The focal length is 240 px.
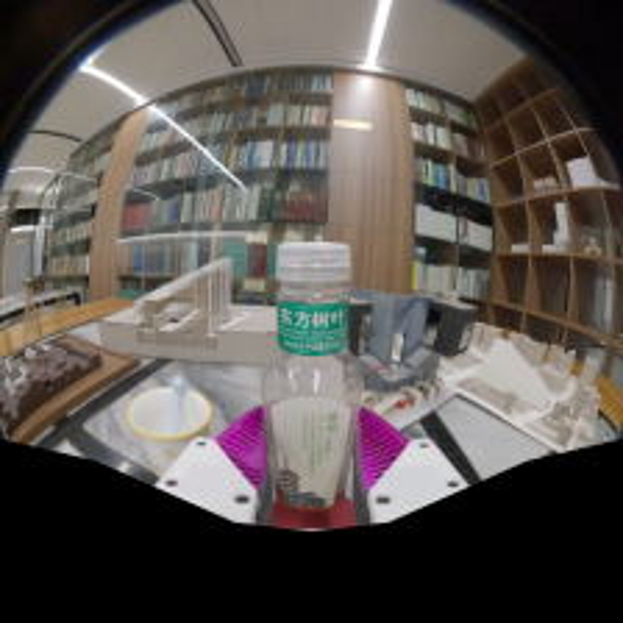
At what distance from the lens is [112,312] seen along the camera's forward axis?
45.49 inches

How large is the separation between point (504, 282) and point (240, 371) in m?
2.57

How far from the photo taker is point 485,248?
6.161 feet

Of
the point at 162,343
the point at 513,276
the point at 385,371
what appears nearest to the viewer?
the point at 385,371

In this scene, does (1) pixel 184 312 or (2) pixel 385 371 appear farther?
(1) pixel 184 312

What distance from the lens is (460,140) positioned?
1652 mm

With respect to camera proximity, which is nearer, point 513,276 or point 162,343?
point 162,343

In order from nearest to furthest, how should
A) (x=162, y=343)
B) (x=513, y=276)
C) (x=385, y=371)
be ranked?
(x=385, y=371) < (x=162, y=343) < (x=513, y=276)

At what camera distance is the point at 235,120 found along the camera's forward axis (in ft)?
5.68

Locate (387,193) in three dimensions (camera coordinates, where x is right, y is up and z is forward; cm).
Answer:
(64.9, 100.2, 183.6)

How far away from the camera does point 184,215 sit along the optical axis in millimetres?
1927

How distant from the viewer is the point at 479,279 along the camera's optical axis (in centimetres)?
196.6

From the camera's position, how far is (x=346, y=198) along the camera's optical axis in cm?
186.5

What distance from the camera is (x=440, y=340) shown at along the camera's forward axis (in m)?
0.40

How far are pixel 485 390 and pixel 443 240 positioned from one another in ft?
6.07

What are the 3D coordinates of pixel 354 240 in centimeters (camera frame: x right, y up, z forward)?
(35.1, 57.7, 192.7)

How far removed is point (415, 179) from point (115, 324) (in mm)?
2303

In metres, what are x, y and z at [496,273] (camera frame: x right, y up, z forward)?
(1.838, 0.366, 1.878)

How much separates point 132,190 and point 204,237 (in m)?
1.30

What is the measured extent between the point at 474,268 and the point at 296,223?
199.2 cm

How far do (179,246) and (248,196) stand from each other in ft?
2.63

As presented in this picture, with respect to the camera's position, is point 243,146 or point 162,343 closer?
point 162,343

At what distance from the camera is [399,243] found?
75.35 inches
